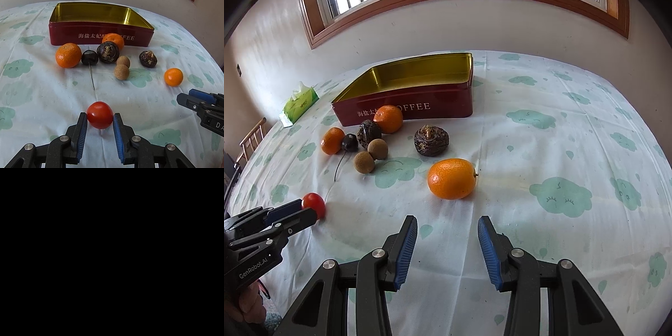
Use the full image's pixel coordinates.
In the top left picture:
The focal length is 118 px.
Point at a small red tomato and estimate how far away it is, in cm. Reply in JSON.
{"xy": [100, 115], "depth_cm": 11.1}
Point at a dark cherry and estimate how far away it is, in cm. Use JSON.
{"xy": [89, 57], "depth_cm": 18.3}
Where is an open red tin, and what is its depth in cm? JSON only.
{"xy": [99, 38], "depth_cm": 22.6}
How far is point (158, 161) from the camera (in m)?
0.060
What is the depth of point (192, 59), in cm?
29.2
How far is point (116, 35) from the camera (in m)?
0.204
